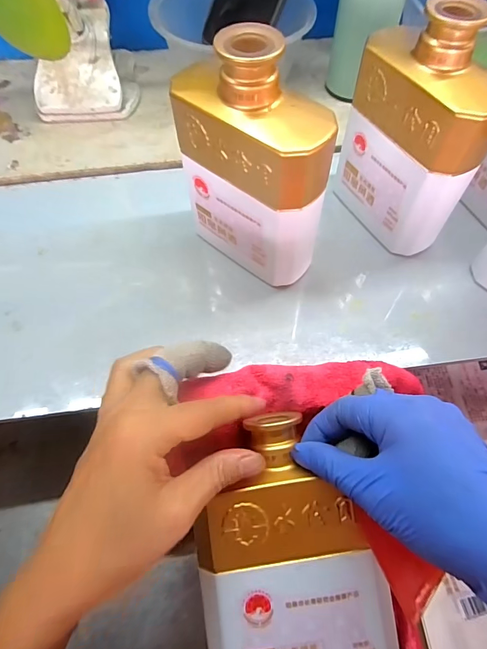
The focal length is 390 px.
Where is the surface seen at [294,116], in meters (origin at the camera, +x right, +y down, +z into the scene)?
(0.029, -0.120, 0.217)

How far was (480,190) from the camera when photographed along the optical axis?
13.45 inches

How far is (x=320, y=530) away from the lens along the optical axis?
225 millimetres

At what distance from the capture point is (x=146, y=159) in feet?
1.272

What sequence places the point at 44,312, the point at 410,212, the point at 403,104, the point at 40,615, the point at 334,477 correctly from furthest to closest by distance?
the point at 44,312, the point at 410,212, the point at 403,104, the point at 334,477, the point at 40,615

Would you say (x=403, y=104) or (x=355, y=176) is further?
(x=355, y=176)

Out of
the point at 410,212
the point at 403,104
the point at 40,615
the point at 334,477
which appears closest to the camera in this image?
the point at 40,615

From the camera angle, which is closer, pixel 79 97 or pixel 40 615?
pixel 40 615

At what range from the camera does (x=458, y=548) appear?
168 mm

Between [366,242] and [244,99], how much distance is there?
17.9cm

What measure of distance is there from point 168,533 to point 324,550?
0.307ft

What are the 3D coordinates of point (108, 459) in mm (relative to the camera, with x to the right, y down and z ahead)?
(-63, 63, 184)

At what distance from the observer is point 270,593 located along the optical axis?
0.736 feet

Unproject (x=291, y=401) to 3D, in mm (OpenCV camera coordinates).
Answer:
(33, 51, 260)

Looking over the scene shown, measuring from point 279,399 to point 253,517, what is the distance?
7.4cm

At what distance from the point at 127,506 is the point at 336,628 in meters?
0.145

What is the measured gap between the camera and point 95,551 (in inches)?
6.92

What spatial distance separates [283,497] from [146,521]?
0.082 m

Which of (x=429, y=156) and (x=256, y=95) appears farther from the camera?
(x=429, y=156)

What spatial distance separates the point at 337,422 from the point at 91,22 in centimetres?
45.5

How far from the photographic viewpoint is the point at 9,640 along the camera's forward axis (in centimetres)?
16.8

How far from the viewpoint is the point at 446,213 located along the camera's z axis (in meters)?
0.302

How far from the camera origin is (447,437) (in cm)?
18.4
